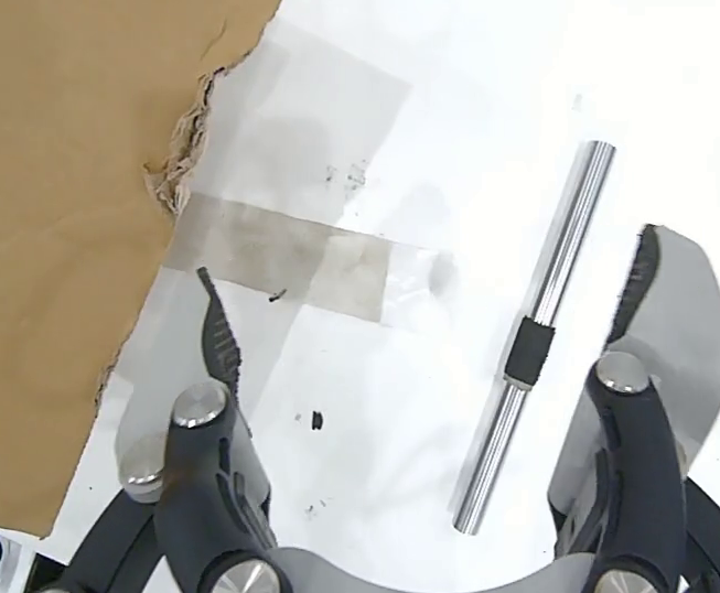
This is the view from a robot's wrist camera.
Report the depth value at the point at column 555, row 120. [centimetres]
27.3cm, roughly.
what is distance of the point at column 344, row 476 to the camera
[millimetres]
Roughly 319mm from the viewpoint.
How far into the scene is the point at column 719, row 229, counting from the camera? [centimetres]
Depth: 25.7cm.
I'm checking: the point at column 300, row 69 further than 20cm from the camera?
yes
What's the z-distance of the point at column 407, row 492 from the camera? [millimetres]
Roughly 312mm from the viewpoint.
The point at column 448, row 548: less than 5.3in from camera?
no
